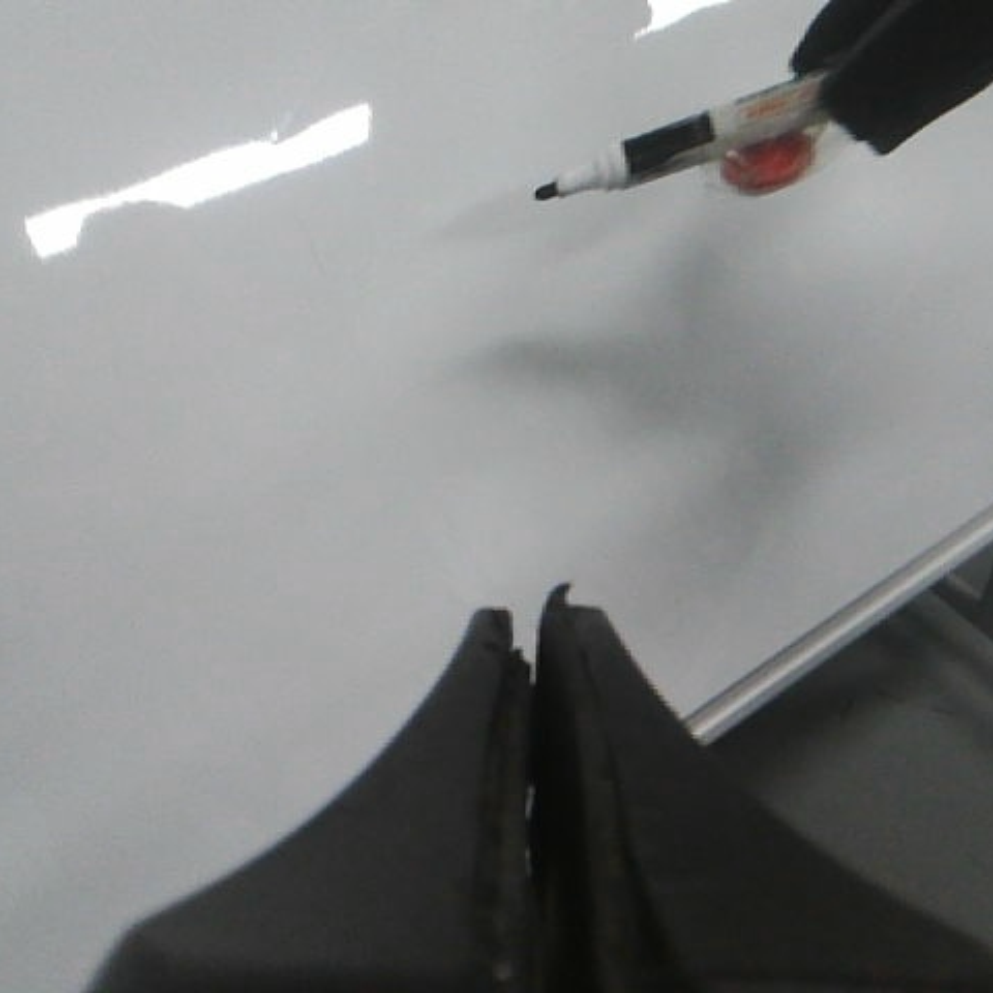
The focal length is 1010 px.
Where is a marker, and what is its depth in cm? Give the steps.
Pixel: (783, 108)
Opposite edges: (537, 196), (818, 96)
Span in pixels = sqrt((818 - 537)**2 + (196 - 96)**2) = 298 px
Actual span ~ 9.1 cm
Depth = focal length * actual span / span in pixels = 1010 * 9.1 / 298 = 30.8 cm
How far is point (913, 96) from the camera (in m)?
0.292
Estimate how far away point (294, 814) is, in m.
0.377
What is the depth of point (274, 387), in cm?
35.7
